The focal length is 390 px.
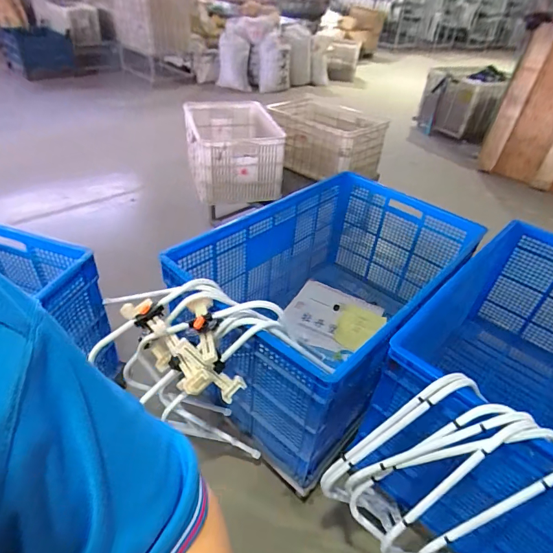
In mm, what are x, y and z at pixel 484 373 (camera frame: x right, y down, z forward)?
(956, 446, 1797)

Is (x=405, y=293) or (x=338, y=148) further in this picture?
(x=338, y=148)

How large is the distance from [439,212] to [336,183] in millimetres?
473

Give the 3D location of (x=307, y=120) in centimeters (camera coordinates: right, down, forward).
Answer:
(18.3, -90.8, 227.5)

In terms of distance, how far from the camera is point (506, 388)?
173.3 centimetres

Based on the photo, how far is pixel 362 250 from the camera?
6.785ft

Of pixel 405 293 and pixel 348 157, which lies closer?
pixel 405 293

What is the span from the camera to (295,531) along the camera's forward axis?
3.973 feet

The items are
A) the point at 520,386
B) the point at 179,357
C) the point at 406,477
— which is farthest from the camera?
the point at 520,386

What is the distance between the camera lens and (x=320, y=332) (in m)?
1.834

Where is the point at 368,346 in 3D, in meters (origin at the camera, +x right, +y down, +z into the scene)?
(0.236, 0.179, 0.997)

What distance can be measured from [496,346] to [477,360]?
10.6 cm

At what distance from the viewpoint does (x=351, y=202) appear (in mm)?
1917

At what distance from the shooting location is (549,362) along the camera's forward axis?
5.600ft

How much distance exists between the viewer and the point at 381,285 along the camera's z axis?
6.603 ft

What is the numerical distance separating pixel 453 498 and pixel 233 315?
75.1cm

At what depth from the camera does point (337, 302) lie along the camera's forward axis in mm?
1970

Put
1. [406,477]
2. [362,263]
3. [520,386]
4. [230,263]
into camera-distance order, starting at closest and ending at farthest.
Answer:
[406,477]
[230,263]
[520,386]
[362,263]

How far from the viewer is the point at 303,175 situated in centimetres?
238.4

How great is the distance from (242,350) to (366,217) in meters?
1.121

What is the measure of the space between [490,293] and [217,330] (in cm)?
139.4

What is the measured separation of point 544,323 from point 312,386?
1317mm

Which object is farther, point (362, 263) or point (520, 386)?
point (362, 263)
